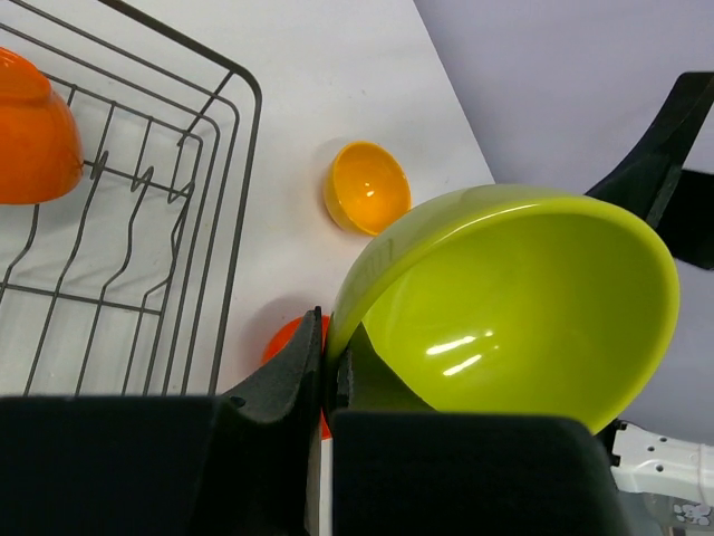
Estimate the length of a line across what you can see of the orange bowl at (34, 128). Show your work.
Actual span ≈ 8.2 cm
Edges: (41, 73), (41, 202)
Apparent span = 202 - 73 = 129 px
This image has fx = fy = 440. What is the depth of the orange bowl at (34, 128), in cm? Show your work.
Depth = focal length × actual span / apparent span = 440 × 8.2 / 129 = 28.0 cm
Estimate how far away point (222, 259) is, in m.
0.425
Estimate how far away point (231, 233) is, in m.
0.436
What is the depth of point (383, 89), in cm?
62.0
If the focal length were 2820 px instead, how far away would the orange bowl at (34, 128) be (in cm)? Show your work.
Depth = focal length × actual span / apparent span = 2820 × 8.2 / 129 = 179.3 cm
